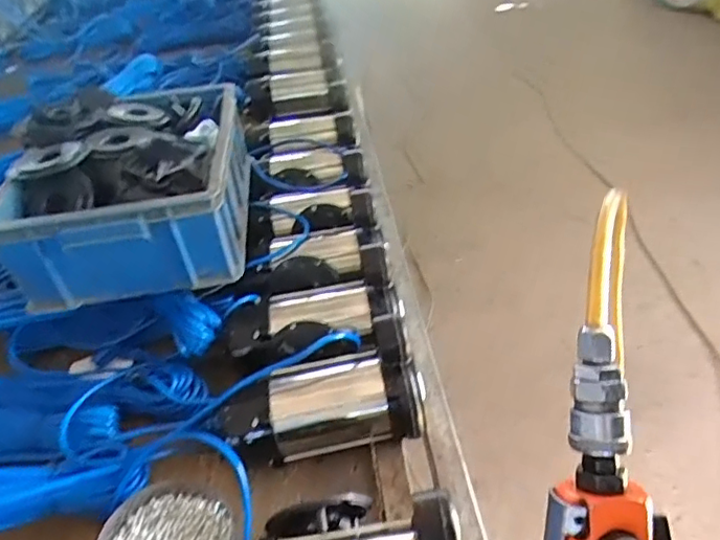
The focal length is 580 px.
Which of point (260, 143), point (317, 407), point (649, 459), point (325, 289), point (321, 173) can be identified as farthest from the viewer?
point (649, 459)

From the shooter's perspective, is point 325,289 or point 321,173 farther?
point 321,173

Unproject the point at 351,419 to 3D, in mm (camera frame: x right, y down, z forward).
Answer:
(-10, 178, 699)

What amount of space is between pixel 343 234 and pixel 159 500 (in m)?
0.462

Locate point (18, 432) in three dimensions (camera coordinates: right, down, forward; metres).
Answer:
(-0.438, 0.209, 0.779)

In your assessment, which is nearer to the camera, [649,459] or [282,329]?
[282,329]

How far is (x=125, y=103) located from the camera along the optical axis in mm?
1003

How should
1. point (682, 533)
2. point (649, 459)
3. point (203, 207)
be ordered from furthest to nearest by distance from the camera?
point (649, 459), point (682, 533), point (203, 207)

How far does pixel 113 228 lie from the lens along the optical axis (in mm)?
739

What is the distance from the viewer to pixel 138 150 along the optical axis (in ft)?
2.843

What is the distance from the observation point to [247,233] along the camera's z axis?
0.941 meters

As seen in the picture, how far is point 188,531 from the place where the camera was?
64.4 cm

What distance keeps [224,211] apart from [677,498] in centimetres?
143.3

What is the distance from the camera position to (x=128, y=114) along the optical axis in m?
0.992

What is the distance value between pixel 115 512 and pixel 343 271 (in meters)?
0.427

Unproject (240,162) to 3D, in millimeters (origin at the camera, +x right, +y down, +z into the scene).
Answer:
(-212, -191, 1053)

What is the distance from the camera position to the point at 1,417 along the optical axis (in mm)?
793

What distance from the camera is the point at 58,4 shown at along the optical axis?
2.234 m

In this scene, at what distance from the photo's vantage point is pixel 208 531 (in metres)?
0.645

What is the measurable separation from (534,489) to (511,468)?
0.259 ft

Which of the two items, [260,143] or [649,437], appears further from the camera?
[649,437]

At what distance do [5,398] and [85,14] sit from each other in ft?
6.167

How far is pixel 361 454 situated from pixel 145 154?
19.95 inches
